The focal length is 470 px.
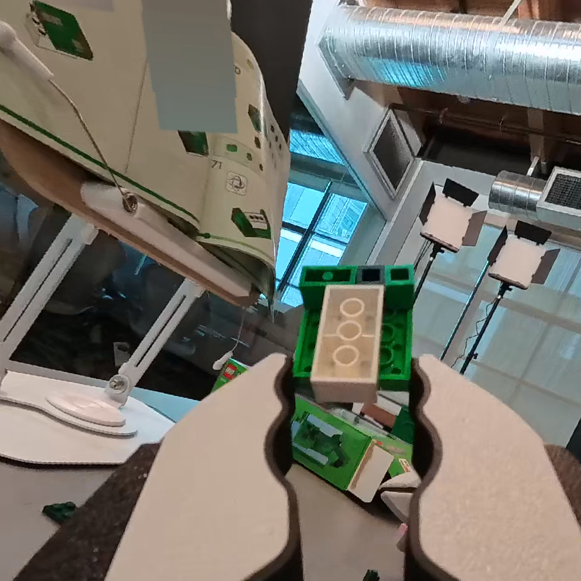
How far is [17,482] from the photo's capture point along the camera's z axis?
0.852ft

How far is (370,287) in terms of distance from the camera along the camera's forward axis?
0.129 metres

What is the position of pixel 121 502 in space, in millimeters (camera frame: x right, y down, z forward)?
(-28, 36, 79)

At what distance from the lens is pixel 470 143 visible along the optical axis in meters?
4.708

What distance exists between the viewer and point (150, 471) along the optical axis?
0.279 ft

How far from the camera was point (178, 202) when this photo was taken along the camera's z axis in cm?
35.5

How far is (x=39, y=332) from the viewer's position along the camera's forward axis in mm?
3107

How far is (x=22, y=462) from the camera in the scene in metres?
0.285

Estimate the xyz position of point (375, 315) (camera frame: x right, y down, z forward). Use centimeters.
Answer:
(2.3, 0.8, 12.6)

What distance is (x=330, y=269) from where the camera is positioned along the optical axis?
0.138 meters

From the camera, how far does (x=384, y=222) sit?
5.009 meters
